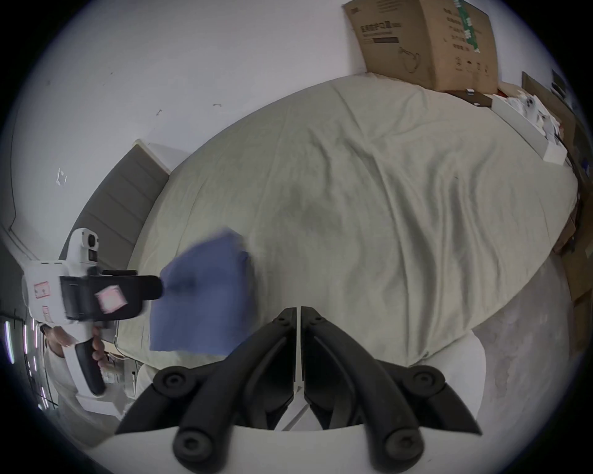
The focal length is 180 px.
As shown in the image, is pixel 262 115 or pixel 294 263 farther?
pixel 262 115

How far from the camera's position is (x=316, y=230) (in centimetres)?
24.2

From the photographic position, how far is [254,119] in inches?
28.31

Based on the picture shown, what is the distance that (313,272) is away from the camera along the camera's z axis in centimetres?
21.3

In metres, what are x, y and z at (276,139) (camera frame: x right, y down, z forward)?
(-0.058, -0.287, 0.459)

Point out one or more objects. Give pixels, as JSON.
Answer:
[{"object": "grey headboard", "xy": [121, 206]}, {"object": "shirt", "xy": [204, 299]}]

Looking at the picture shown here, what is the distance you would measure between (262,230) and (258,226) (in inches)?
0.62

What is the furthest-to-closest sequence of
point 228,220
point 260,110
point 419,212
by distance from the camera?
1. point 260,110
2. point 228,220
3. point 419,212

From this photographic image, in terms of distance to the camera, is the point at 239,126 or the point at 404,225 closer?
the point at 404,225

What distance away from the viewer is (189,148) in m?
0.959

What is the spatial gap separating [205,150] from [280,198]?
2.565 ft

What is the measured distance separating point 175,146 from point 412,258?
4.524 feet

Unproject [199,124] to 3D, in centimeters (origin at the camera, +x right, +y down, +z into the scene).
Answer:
(-61.1, -71.8, 85.2)

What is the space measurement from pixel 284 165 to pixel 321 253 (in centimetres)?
23.1

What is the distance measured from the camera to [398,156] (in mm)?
251

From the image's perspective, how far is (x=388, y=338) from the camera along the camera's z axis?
14.3 cm

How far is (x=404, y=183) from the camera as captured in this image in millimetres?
221

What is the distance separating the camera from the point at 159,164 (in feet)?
3.078
